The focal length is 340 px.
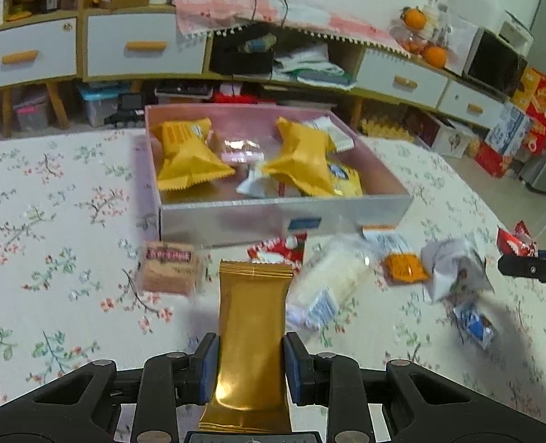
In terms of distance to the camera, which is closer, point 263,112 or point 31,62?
point 263,112

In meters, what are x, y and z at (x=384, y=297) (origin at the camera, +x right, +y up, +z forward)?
(0.098, -0.065, 0.280)

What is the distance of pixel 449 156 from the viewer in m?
1.523

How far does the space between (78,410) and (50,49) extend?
1060mm

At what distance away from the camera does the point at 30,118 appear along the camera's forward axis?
0.885 metres

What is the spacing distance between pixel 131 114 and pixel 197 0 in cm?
40.6

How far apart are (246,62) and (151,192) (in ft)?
2.713

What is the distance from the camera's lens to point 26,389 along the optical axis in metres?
0.153

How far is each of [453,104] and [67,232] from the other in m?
1.591

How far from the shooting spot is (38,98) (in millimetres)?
853

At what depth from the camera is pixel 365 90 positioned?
1.202 m

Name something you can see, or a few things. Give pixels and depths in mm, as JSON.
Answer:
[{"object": "shallow open box", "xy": [281, 214], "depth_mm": 280}, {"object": "gold foil packet", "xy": [251, 305], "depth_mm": 151}, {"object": "crumpled white wrapper", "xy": [453, 264], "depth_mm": 285}]

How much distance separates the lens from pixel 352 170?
38.5 cm

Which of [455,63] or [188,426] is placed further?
[455,63]

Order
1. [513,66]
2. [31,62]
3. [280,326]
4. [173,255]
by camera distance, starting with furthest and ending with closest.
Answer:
[513,66], [31,62], [173,255], [280,326]

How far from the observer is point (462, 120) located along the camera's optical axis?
1.436 metres

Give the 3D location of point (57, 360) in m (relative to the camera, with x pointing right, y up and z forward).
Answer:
(-0.142, -0.089, 0.175)

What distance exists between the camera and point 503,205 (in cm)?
135.1
